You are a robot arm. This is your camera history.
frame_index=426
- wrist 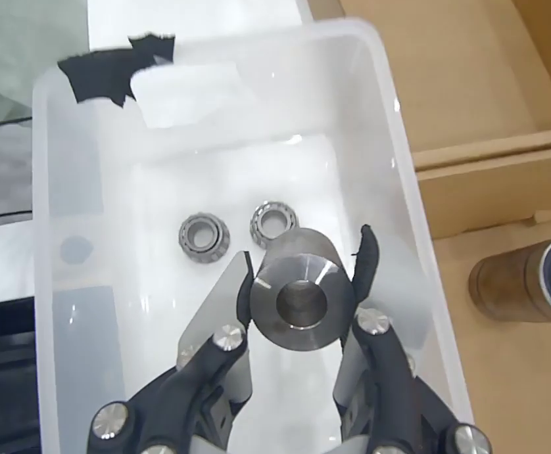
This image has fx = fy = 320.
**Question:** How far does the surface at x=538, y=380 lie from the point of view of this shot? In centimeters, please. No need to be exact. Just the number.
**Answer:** 21

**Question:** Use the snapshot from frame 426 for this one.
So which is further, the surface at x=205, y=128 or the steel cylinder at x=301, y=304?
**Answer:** surface at x=205, y=128

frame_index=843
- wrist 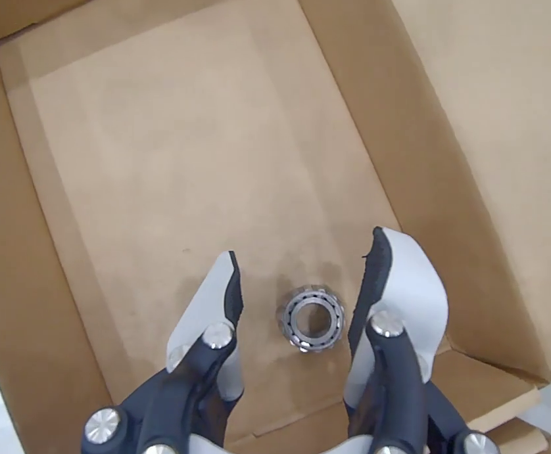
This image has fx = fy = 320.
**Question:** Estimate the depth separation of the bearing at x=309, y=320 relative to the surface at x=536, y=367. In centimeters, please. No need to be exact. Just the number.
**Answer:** 6

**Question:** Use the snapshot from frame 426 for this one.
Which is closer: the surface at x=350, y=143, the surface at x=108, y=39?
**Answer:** surface at x=350, y=143

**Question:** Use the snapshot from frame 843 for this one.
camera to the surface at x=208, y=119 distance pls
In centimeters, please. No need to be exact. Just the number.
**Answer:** 20

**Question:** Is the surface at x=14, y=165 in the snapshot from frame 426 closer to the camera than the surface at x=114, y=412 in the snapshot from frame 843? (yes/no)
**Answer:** No

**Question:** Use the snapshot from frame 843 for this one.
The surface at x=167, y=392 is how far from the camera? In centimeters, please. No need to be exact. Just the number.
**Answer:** 7

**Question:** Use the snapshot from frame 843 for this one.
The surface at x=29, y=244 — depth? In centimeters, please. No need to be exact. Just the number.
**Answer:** 18

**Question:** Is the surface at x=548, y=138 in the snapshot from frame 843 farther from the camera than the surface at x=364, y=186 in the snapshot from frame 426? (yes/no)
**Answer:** No

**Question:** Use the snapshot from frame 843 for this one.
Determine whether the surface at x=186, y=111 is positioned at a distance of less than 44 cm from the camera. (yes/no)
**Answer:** Yes

